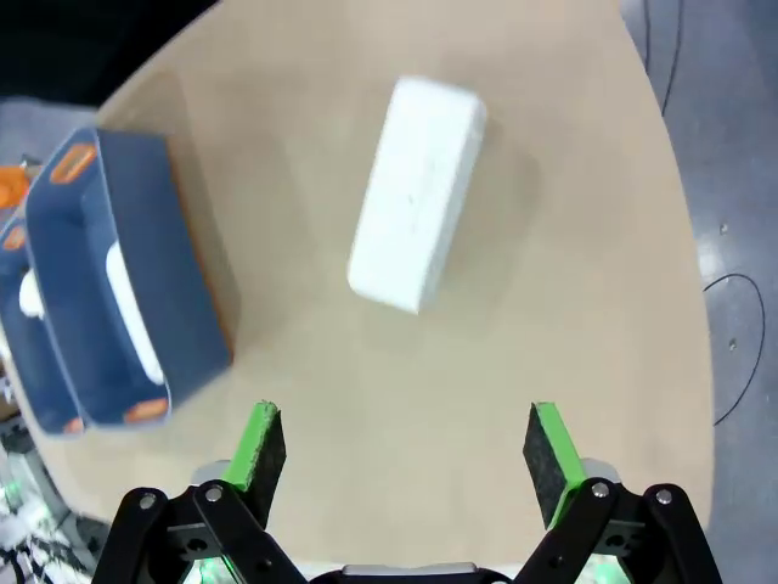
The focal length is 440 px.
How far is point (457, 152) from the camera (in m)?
0.231
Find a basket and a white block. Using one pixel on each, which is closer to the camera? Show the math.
Basket: pixel (170, 280), depth ~ 36.2 cm
White block: pixel (418, 229), depth ~ 24.9 cm
Depths: 24.9 < 36.2
Closer: white block
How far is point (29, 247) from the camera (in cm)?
38.6
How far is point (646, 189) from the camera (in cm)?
25.9
